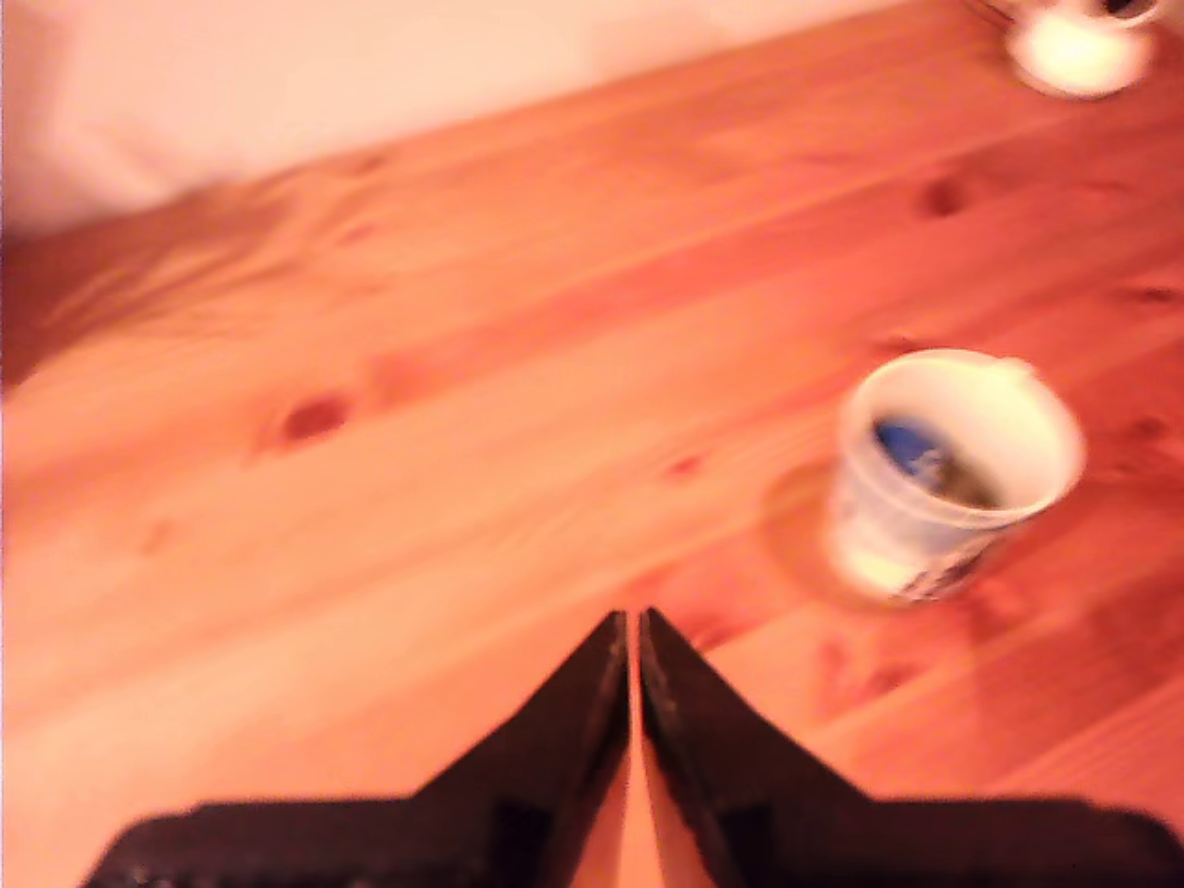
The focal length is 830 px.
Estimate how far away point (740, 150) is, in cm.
55.8
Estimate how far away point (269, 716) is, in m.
0.33
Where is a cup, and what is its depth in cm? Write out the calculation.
Pixel: (907, 544)
Edge pixels: (860, 385), (999, 541)
Apparent span = sqrt((999 - 860)^2 + (541 - 385)^2) = 209 px
Actual span ≈ 7.8 cm
Distance from the camera = focal length * actual span / apparent span = 830 * 7.8 / 209 = 31.0 cm
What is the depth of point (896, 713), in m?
0.33
